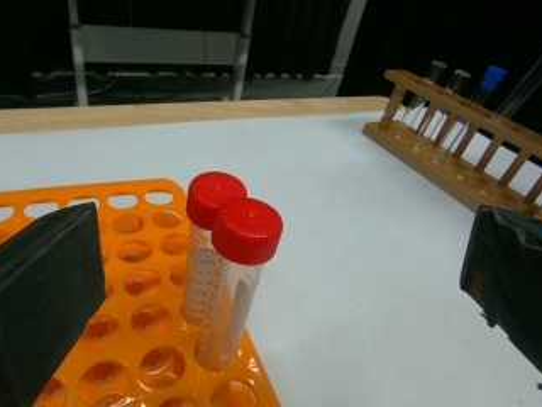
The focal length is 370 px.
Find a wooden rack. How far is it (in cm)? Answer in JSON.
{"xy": [473, 187], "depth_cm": 39.3}
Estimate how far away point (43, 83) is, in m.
1.859
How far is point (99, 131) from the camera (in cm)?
37.9
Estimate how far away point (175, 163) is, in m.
0.356
